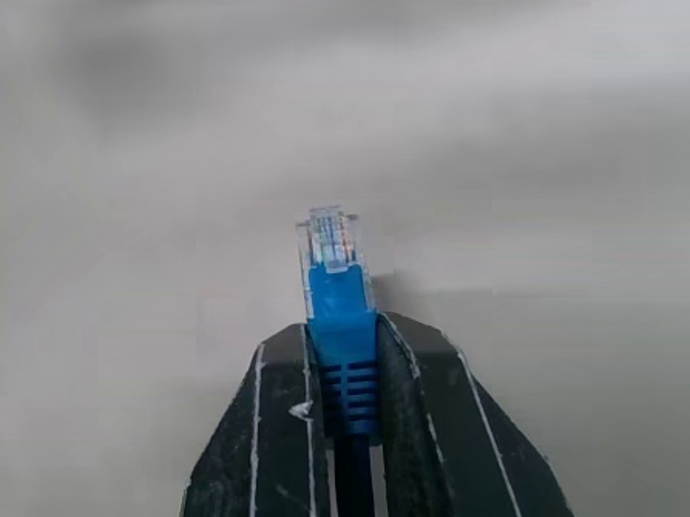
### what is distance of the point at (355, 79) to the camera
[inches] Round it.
Roughly 5in from the viewpoint.

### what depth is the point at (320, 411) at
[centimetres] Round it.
7cm from the camera.

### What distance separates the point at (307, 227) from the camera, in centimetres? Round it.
11cm from the camera.

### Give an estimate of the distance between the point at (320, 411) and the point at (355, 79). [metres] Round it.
Approximately 0.09m.

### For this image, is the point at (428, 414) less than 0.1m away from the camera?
yes

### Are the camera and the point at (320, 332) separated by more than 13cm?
no

